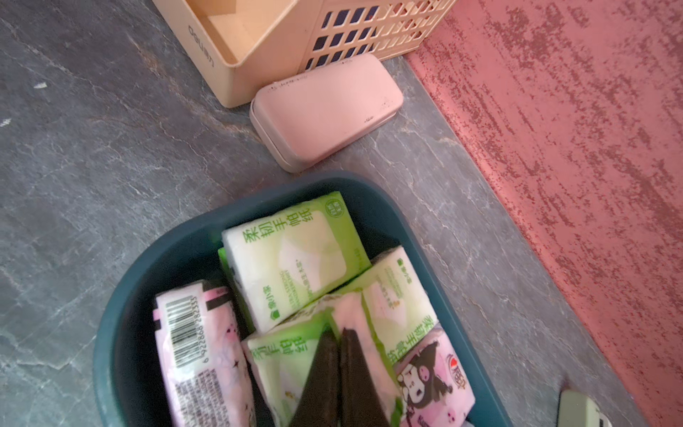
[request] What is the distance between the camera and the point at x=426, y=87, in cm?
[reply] Around 38.5 centimetres.
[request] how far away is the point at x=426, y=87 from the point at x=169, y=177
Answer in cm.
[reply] approx 37.7 centimetres
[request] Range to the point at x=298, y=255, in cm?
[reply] The point at x=298, y=255 sits about 13.2 centimetres away.
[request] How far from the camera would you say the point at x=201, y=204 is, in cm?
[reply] Depth: 17.2 centimetres.
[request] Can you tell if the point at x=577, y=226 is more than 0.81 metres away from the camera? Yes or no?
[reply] no
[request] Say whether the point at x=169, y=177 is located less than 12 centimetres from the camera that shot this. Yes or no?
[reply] no
